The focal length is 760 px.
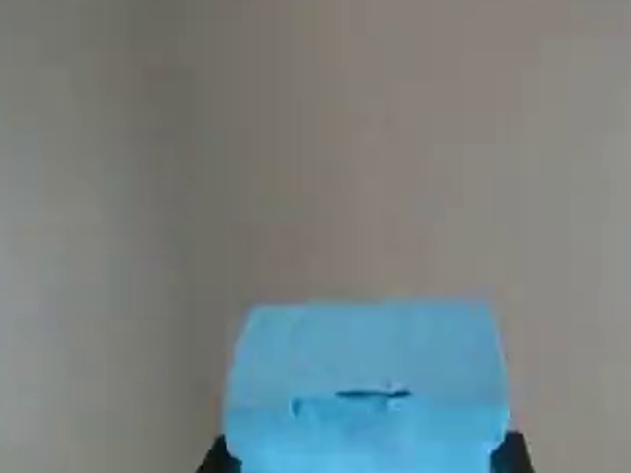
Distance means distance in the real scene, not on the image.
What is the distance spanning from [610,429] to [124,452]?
332 mm

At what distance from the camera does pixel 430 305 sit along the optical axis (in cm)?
16.0

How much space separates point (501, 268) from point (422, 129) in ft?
0.34

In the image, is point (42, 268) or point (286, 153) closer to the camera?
point (286, 153)

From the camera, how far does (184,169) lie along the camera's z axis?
479mm

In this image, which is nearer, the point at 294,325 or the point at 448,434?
the point at 448,434

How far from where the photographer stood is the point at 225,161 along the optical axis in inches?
18.74

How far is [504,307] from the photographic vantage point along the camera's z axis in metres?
0.49

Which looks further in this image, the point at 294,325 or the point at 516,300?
the point at 516,300

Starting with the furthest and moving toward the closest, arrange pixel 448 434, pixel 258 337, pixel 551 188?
pixel 551 188 > pixel 258 337 > pixel 448 434

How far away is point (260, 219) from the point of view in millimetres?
485

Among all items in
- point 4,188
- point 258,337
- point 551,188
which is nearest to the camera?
point 258,337

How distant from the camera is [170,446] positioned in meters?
0.54

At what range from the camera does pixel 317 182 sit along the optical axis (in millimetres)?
475

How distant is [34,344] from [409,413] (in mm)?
437

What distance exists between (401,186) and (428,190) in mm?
17

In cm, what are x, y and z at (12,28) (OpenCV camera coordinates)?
(-17.6, -12.3, 46.4)

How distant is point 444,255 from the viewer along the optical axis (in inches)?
18.95

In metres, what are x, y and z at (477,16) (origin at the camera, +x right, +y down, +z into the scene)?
(0.097, -0.131, 0.437)

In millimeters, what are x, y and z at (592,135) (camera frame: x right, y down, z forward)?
(173, -63, 451)

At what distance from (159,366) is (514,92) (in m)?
0.29

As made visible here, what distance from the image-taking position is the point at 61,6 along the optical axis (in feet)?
1.50

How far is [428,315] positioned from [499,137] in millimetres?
323
